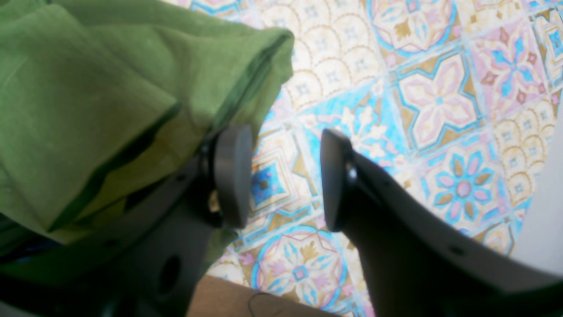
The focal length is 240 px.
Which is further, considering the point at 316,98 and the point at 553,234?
the point at 553,234

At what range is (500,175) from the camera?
0.243 meters

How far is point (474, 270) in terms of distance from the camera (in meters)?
0.047

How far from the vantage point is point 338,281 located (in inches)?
8.92

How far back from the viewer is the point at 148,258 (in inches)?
2.38

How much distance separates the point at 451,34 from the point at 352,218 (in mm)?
233

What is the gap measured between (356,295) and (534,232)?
0.687ft

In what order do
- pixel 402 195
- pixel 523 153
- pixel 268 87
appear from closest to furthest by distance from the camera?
pixel 402 195 → pixel 268 87 → pixel 523 153

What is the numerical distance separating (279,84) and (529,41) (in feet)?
0.852

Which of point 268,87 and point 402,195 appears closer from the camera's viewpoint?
point 402,195

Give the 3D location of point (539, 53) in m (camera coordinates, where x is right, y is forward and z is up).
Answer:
(0.263, 0.240, 0.108)

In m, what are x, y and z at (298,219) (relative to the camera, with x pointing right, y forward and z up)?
(0.016, 0.217, -0.055)

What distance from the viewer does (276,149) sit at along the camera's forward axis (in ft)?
0.688

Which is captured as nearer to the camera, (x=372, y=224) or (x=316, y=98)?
(x=372, y=224)

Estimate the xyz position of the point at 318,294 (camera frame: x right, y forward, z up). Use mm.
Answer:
(34, 224, -126)

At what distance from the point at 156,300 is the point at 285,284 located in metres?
0.176

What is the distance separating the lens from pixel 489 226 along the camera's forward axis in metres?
0.246

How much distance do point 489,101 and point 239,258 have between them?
0.924 feet

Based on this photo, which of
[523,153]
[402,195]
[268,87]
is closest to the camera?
[402,195]

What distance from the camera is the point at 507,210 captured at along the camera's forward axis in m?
0.248

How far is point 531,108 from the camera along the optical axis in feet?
0.798

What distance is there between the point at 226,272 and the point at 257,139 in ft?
0.391

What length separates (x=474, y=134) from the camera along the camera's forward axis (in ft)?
0.771
